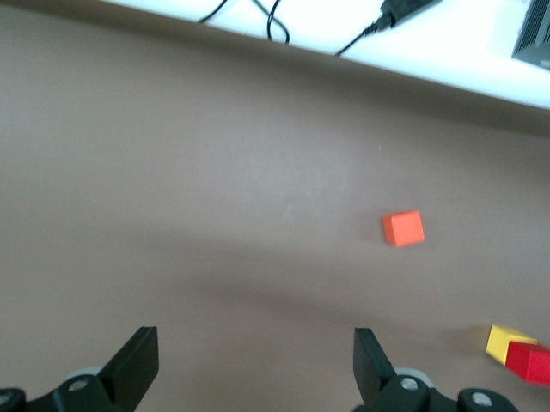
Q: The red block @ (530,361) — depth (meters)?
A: Somewhere near 0.520 m.
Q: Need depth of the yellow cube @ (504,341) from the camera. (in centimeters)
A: It's about 57.3 cm away.
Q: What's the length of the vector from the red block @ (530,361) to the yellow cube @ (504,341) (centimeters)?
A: 5.4 cm
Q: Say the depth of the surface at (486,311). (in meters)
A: Somewhere near 0.605 m.
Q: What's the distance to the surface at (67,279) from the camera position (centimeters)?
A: 58.8 cm from the camera.
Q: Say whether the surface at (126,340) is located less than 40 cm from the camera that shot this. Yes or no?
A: no
